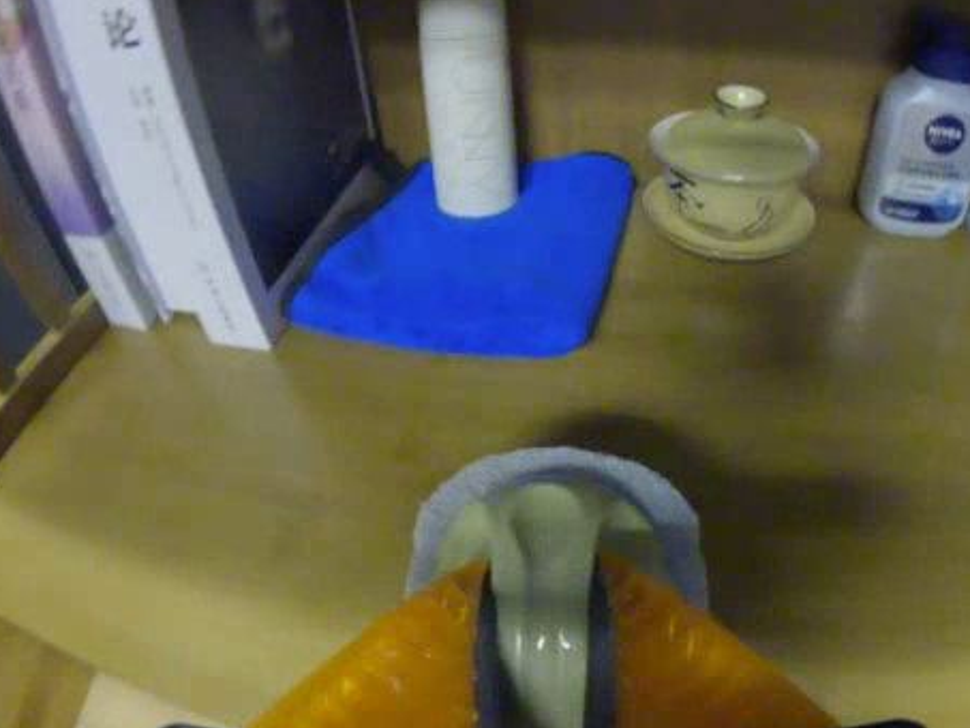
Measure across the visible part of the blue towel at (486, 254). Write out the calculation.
Real span ~ 13.6 cm
Endpoints: (326, 254), (615, 254)
Span in the image = 615 - 326 = 289 px
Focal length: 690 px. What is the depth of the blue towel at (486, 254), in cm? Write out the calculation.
Distance = focal length * real span / span in the image = 690 * 13.6 / 289 = 32.5 cm
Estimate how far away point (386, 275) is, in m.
0.30
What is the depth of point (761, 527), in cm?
21.7
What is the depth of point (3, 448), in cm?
23.6
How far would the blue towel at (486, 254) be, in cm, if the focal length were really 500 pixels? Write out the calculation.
Distance = focal length * real span / span in the image = 500 * 13.6 / 289 = 23.5 cm
